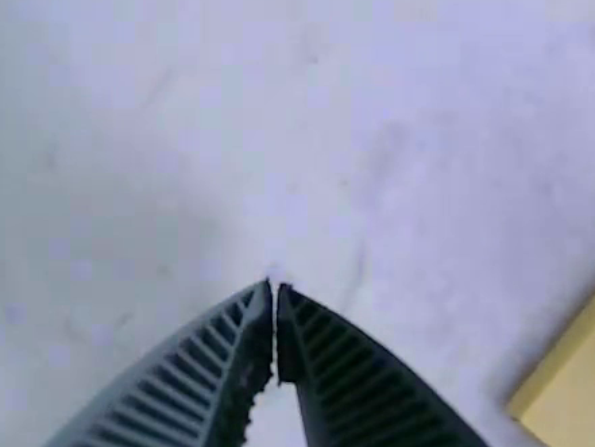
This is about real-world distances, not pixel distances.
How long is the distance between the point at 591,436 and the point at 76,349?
0.428 feet

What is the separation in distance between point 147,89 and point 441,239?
0.09m

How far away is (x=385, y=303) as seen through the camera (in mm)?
158

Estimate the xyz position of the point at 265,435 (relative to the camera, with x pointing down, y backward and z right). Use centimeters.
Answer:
(5.4, -15.9, -0.8)

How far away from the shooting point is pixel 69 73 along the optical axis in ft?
0.52

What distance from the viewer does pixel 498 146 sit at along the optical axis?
0.16 metres

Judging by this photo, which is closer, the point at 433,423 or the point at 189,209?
the point at 433,423

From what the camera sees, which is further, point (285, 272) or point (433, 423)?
point (285, 272)

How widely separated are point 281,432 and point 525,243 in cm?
7.9

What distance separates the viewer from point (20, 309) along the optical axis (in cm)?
15.8

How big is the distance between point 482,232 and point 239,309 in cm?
7.1

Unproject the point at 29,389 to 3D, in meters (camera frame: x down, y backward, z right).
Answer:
(0.042, -0.159, -0.068)

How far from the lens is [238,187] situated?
0.516 feet

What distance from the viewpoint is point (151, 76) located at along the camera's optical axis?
15.7cm

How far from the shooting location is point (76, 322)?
0.16 m

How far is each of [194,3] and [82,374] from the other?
99 millimetres

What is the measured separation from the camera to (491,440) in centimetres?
15.9

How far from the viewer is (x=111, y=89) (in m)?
0.16

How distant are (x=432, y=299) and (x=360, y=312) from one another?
1.9cm

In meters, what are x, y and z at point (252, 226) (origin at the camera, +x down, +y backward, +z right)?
(0.001, -0.157, -0.011)
